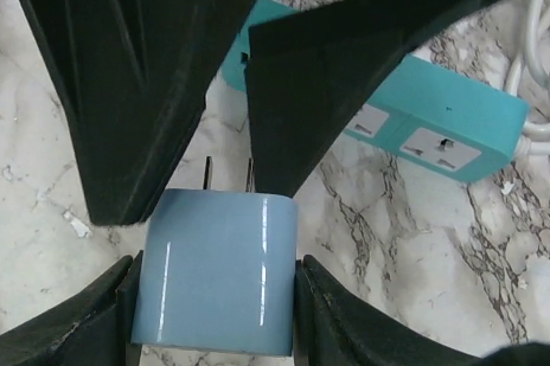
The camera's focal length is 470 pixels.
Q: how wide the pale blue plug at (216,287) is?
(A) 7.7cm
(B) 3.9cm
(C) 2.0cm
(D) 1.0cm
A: (B) 3.9cm
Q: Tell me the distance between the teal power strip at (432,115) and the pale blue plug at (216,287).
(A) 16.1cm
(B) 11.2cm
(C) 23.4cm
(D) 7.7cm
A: (A) 16.1cm
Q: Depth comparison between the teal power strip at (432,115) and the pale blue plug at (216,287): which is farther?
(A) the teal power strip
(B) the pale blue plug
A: (A) the teal power strip
